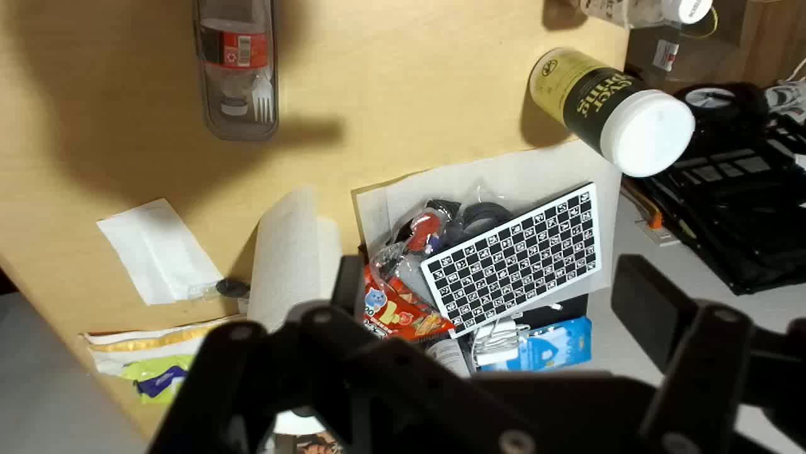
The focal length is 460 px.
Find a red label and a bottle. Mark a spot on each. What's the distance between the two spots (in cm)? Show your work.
Red label: pixel (244, 54), depth ≈ 46.8 cm
Bottle: pixel (233, 27), depth ≈ 45.4 cm
Offset in the image plane ≈ 2.2 cm
Depth offset = 46.8 - 45.4 = 1.4 cm
Total distance = √(offset in the image plane² + depth offset²) = √(2.2² + 1.4²) = 2.6 cm
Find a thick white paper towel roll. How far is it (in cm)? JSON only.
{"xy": [298, 246], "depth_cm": 58.4}
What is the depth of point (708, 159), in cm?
136.5
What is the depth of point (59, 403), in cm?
101.4
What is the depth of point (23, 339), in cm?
116.9
